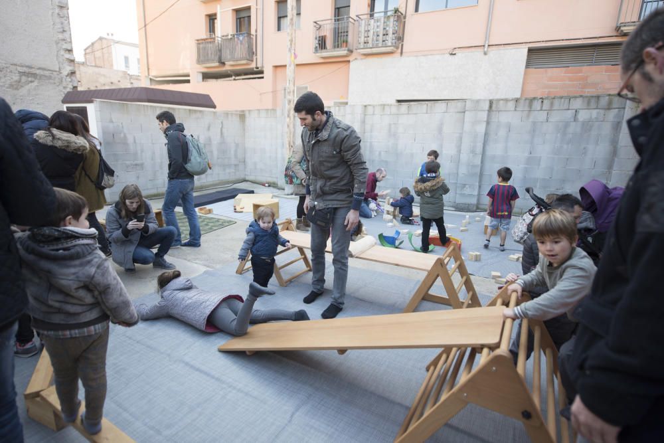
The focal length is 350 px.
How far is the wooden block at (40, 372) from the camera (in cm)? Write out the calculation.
Edges: (45, 349), (24, 399)
Real size ≈ 32.0 cm
Size in the image = sqrt((45 - 24)^2 + (399 - 349)^2) = 54 px
Depth = focal length * real size / size in the image = 350 * 32.0 / 54 = 207.4 cm
